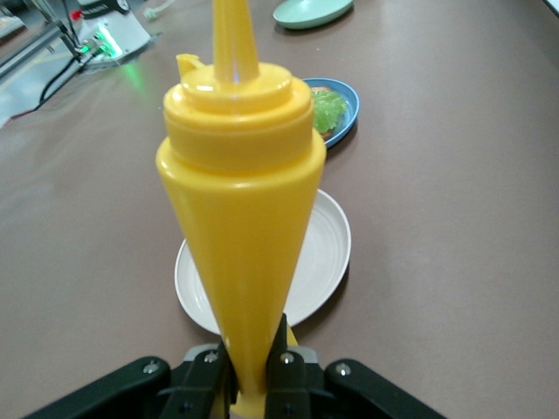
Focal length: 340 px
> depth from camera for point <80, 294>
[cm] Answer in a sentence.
It's about 42.6 centimeters away.
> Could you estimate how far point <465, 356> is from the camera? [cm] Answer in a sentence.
It's roughly 27.0 centimeters from the lens.
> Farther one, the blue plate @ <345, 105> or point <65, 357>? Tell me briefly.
Farther: the blue plate @ <345, 105>
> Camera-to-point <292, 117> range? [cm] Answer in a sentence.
Point <292, 117> sits about 8.5 centimeters away.
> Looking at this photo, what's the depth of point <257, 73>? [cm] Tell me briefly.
Around 8.6 centimeters.
